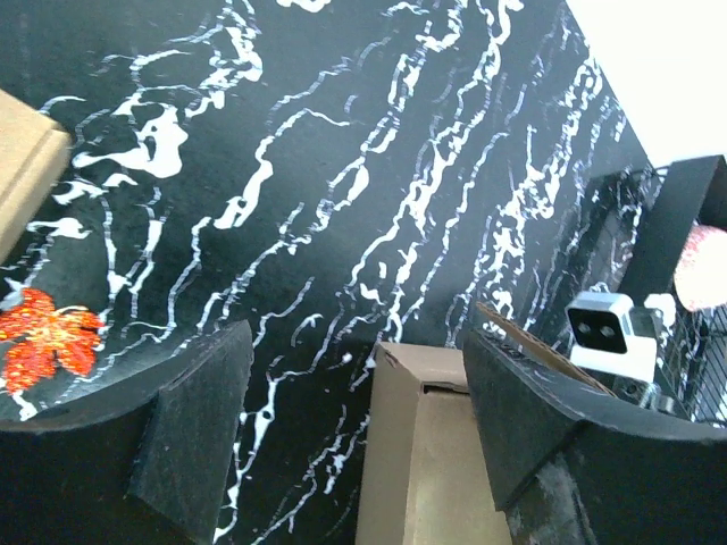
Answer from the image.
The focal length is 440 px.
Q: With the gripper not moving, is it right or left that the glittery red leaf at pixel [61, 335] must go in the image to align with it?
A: right
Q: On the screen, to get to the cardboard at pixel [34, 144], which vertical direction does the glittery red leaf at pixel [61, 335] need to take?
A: up
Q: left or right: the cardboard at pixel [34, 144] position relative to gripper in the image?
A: left
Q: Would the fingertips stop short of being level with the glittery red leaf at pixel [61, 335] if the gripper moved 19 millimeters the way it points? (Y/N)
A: Y
